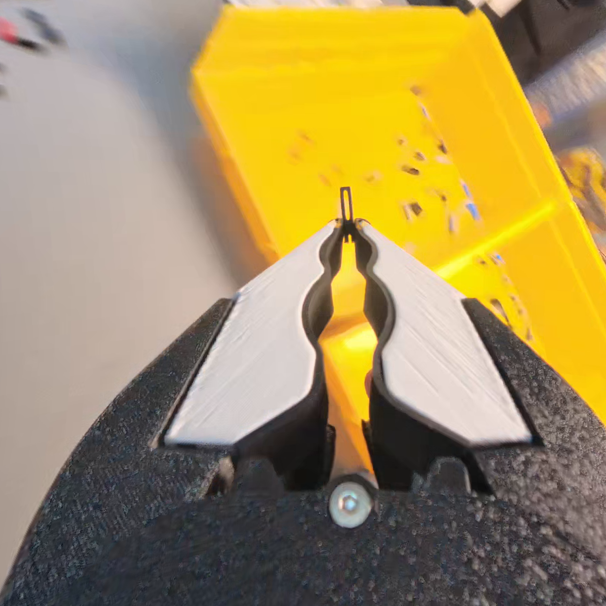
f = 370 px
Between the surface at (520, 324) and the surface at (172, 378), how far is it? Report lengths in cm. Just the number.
44.2
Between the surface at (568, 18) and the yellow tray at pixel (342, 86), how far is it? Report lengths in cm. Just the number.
271.2
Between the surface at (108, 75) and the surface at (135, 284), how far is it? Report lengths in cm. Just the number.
16.4
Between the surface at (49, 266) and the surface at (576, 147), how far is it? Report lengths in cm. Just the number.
48.4
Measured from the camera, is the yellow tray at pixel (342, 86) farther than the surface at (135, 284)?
yes
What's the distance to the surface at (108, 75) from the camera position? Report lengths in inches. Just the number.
11.5
